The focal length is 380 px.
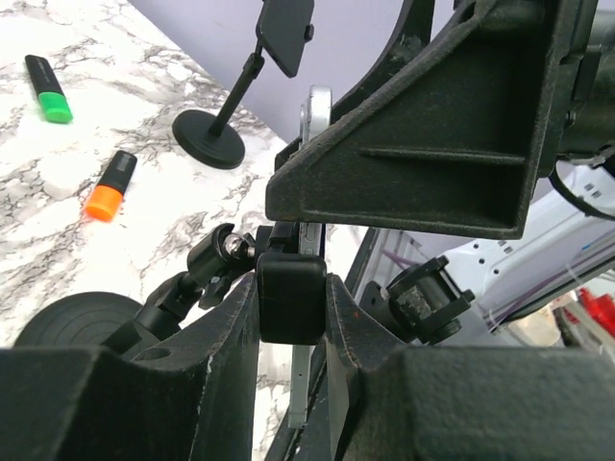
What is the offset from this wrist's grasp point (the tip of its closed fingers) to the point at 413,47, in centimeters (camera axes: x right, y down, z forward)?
(5.8, -11.2, 3.7)

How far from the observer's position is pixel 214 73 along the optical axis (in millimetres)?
730

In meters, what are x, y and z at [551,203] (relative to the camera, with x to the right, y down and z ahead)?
(0.258, -0.035, 0.401)

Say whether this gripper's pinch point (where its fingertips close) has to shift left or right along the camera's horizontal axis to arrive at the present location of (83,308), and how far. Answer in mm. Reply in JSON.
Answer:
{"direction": "left", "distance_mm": 176}

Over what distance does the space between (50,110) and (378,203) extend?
1.432 feet

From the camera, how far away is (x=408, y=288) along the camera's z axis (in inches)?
16.83

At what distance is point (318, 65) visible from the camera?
2.185 ft

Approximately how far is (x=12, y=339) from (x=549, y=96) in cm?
35.2

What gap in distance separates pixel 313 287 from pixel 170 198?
370 mm

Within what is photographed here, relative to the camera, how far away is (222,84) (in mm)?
714

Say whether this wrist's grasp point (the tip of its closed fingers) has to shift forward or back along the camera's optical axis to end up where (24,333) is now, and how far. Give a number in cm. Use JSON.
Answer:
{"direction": "forward", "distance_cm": 12.3}

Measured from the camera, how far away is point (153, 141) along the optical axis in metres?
0.497

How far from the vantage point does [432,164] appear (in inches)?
4.70

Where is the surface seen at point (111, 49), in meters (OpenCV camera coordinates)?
(-0.303, -0.283, 0.568)

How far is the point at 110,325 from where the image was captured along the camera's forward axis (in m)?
0.302

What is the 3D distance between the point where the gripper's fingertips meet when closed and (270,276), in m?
0.020

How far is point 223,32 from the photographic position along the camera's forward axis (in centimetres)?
69.2

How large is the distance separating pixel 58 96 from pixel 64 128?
3.7 centimetres

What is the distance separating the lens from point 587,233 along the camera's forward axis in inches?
25.64

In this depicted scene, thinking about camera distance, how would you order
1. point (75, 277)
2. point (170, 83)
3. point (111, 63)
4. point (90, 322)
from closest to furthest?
point (90, 322), point (75, 277), point (111, 63), point (170, 83)

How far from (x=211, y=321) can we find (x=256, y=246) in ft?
0.282

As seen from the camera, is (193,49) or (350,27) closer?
(350,27)

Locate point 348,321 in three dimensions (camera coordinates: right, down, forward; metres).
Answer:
(0.009, 0.022, 0.095)

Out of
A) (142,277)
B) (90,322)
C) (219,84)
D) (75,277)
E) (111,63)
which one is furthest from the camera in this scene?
(219,84)

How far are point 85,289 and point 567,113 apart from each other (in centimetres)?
36.2

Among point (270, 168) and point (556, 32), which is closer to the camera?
point (556, 32)

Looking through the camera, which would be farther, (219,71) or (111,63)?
(219,71)
